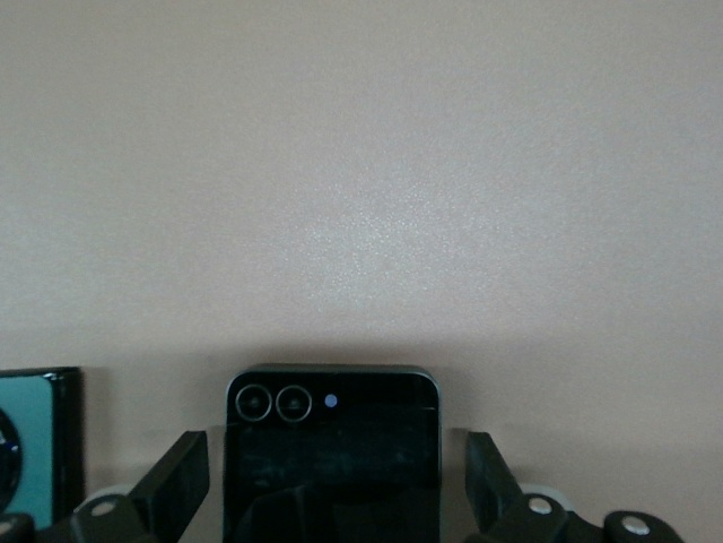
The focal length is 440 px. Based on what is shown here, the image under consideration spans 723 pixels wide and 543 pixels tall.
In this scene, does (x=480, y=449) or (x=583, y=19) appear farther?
(x=583, y=19)

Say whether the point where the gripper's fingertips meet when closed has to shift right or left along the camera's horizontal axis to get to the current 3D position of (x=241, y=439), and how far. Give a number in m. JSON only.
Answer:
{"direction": "left", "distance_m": 0.030}

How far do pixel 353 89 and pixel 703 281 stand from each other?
0.483 ft

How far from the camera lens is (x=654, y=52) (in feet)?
0.538

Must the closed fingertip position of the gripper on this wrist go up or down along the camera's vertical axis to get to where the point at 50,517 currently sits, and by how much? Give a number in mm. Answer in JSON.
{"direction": "down", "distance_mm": 19}

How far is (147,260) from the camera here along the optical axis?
16.2 centimetres

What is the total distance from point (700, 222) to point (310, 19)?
0.541ft

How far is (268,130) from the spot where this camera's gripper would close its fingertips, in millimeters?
120

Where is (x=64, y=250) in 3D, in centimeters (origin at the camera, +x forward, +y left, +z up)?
(16.3, 11.3, 1.0)

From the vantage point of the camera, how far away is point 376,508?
140mm

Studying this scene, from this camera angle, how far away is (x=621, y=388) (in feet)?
0.514

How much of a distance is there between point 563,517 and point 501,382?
0.200 feet

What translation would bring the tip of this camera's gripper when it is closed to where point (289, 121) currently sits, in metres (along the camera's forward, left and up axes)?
(0.000, 0.018, 0.120)

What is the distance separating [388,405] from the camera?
14.3cm

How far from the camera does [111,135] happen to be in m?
0.165

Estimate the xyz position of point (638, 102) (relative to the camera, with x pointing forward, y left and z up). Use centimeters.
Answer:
(16.3, -10.3, 6.5)

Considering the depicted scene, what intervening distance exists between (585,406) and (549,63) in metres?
0.128

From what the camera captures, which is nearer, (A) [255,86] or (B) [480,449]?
(B) [480,449]

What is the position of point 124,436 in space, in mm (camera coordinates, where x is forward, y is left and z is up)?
(159, 88, -58)

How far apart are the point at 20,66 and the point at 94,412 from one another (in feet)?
0.442

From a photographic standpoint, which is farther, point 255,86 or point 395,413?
point 255,86

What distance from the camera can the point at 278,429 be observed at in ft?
0.465

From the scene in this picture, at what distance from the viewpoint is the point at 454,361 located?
6.24 inches

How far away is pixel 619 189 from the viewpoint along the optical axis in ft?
0.528

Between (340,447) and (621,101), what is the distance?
161 millimetres
